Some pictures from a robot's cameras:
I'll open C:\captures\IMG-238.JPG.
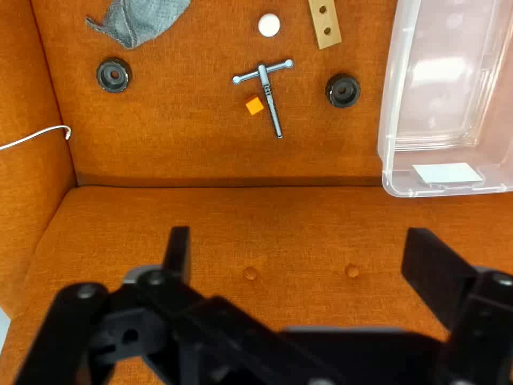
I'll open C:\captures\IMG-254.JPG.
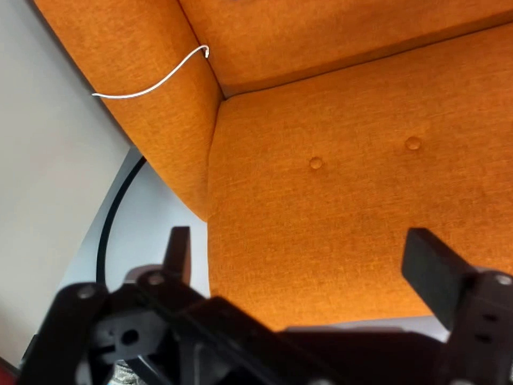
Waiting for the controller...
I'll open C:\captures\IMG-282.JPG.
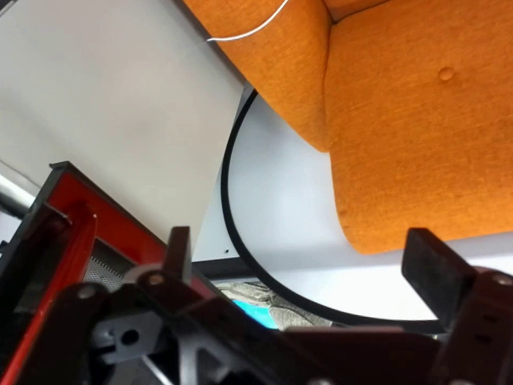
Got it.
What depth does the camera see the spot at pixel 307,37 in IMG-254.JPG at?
around 32.7 in
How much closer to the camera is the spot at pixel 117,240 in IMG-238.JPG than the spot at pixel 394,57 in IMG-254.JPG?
4.6 in
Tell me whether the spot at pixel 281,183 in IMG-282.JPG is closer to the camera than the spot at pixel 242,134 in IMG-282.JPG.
yes
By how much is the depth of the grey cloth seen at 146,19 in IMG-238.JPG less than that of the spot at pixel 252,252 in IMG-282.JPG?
14.1 in
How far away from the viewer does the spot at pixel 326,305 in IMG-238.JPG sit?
around 23.8 in
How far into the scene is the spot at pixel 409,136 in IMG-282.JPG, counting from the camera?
around 28.7 in
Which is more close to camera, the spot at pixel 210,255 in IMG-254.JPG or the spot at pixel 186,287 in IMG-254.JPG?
the spot at pixel 186,287 in IMG-254.JPG
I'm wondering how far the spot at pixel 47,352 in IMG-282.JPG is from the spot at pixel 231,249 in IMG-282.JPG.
around 41.0 in
